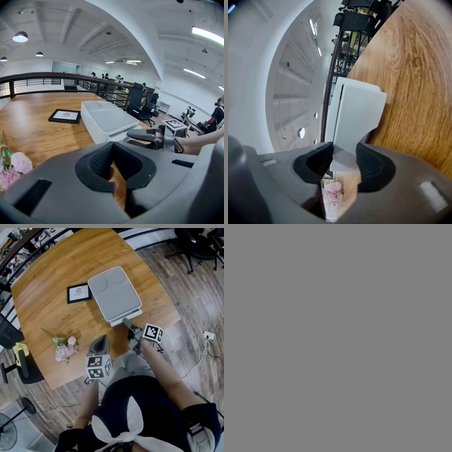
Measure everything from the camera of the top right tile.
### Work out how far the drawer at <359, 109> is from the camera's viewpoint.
~9.8 cm.

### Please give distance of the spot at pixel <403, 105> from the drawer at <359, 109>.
~6.1 cm.

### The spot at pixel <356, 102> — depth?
~9.6 cm.

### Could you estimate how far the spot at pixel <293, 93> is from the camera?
~362.8 cm.

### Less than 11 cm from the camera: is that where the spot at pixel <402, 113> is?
Yes.

